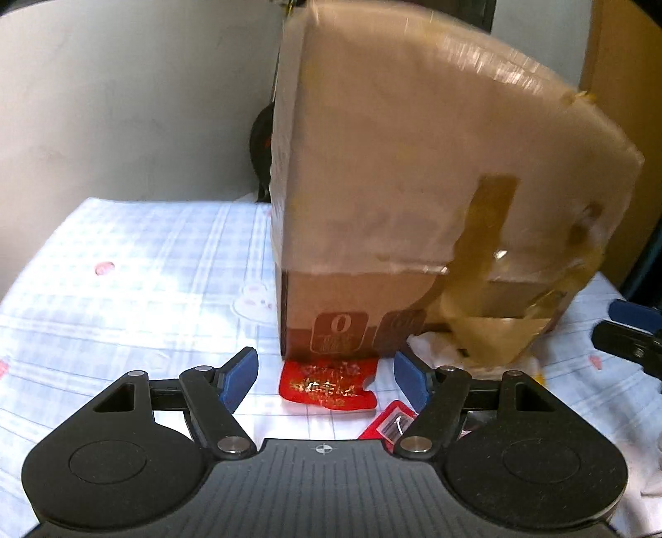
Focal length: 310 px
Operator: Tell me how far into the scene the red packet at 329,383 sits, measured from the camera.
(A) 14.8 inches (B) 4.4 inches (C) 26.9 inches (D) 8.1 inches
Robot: (D)
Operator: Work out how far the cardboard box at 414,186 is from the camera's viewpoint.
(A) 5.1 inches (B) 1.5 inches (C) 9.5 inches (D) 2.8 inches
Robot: (A)
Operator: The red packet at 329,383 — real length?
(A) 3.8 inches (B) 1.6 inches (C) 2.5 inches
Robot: (C)
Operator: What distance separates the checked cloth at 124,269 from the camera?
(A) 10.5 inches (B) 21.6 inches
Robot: (A)
